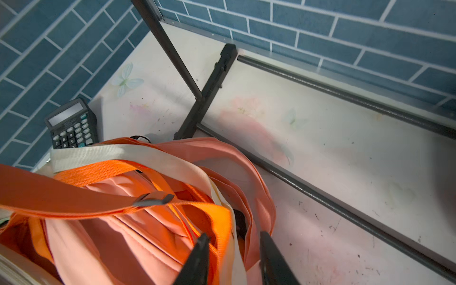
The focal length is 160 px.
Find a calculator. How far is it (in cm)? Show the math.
Pixel: (72, 122)
Edge pixels: (50, 132), (95, 117)
Size in pixels = √((95 - 50)² + (132 - 117)²) = 47 px
Physical size ≈ 12.3 cm
Distance from the camera = focal length × physical size / size in pixels = 160 × 12.3 / 47 = 41.9 cm
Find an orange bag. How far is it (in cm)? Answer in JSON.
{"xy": [78, 227], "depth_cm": 18.2}
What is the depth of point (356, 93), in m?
0.312
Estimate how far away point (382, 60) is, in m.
0.285
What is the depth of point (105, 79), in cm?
51.8
